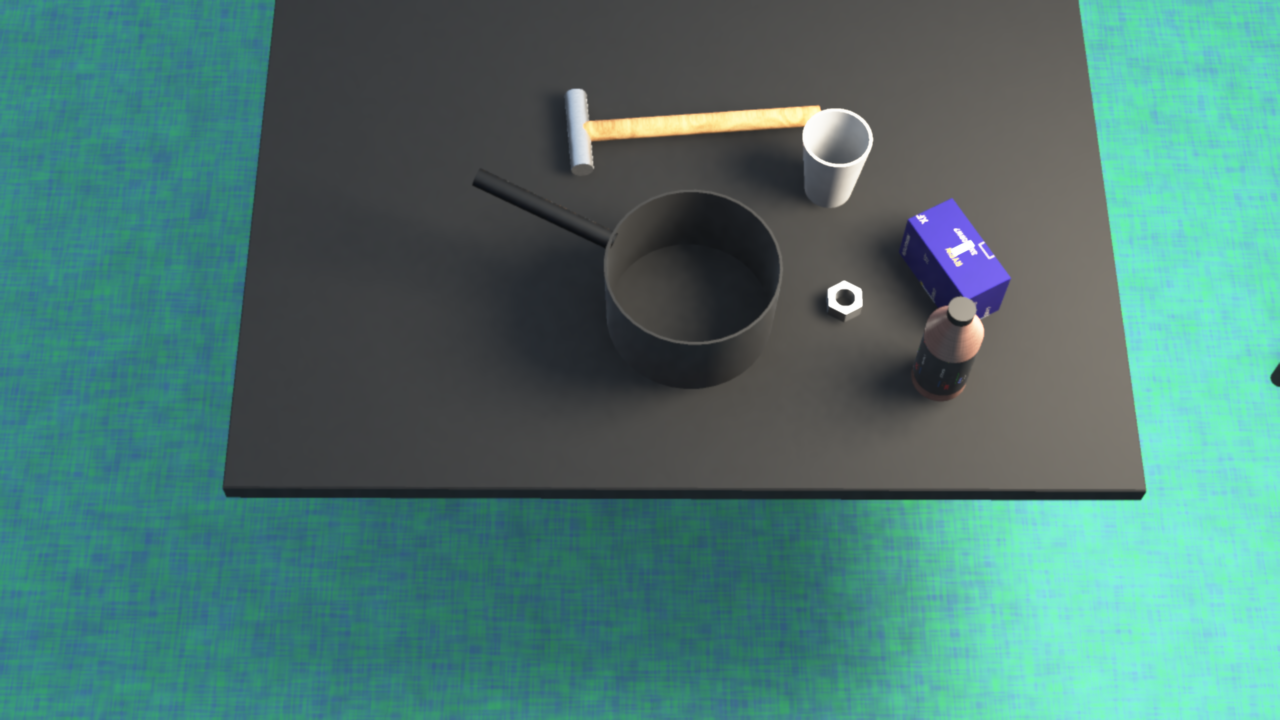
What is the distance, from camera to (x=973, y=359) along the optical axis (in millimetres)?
2075

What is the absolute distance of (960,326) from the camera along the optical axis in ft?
6.623

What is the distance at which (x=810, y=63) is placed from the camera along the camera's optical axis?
7.742 ft

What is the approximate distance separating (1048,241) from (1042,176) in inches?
3.64

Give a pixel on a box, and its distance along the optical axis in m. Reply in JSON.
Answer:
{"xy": [953, 259], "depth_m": 2.142}

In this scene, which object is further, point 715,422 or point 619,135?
point 619,135

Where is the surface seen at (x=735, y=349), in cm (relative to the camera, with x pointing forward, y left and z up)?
(208.1, -10.6, 1.2)

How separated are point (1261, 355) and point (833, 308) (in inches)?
39.44

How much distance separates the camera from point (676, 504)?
273.5 cm

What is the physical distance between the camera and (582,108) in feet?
7.523

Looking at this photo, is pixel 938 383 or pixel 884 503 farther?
pixel 884 503

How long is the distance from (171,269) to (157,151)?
8.79 inches

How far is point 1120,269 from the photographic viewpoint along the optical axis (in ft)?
9.614

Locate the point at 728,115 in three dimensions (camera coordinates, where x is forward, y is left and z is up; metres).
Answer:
(2.291, -0.108, 0.299)

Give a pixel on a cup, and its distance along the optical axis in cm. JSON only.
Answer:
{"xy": [837, 148], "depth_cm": 224.9}

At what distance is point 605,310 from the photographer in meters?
2.192

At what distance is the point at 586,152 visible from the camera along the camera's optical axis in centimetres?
226.3

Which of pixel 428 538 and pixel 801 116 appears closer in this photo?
pixel 801 116

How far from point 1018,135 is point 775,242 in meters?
0.406
